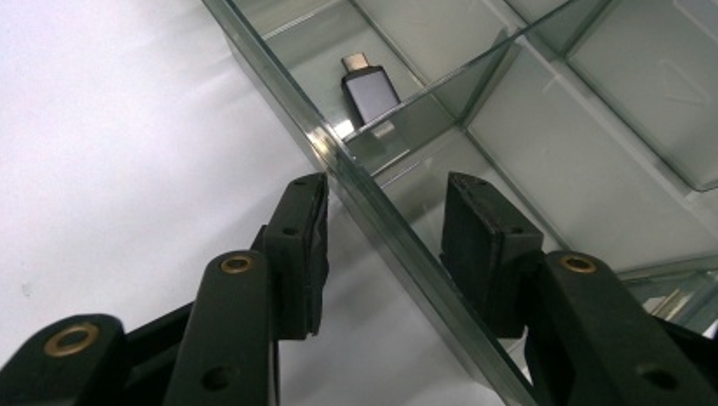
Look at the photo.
What distance is the point at (x=424, y=283) from the camera at, in centimeters? Just the number.
7.1
Please report the distance between the lens and the small dark adapter at (x=368, y=91). I need it in centimeters. Just the number.
11.5
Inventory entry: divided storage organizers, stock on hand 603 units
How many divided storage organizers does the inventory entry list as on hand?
603 units
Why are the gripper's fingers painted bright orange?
They aren't orange; the gripper's fingers are black.
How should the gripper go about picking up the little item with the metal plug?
Grasp it gently by its dark body and avoid pressing on the metal plug.
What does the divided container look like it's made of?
It seems to be made of clear plastic.
